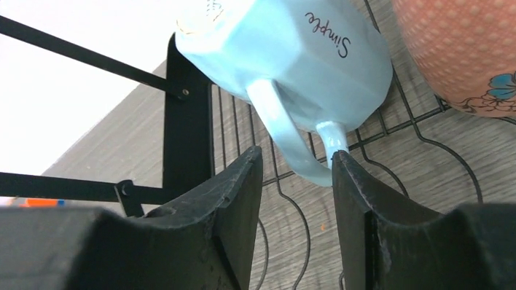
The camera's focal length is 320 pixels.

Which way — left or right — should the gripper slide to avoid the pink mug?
Left
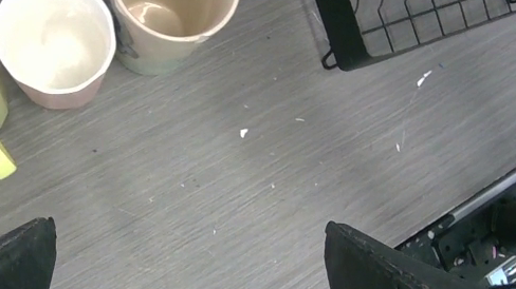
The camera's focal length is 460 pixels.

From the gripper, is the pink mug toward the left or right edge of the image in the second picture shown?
Left
